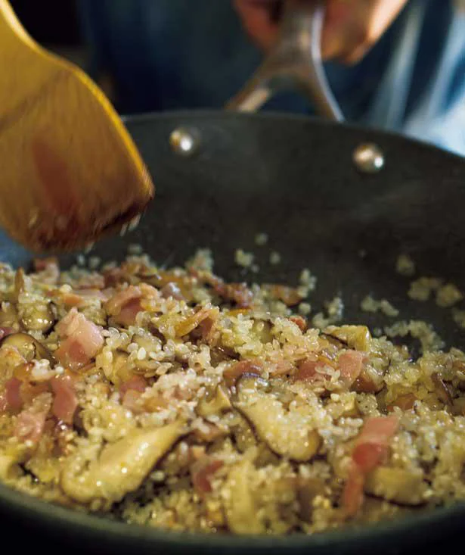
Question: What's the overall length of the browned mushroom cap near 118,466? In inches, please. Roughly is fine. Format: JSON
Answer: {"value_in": 2}

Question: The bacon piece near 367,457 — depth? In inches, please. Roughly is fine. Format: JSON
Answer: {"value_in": 13}

